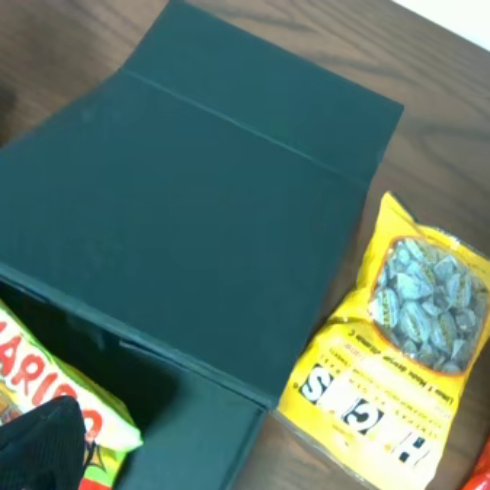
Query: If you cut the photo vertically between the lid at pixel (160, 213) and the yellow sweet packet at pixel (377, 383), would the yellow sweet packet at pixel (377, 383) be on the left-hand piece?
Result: no
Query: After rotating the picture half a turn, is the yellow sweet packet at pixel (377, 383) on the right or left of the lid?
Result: left
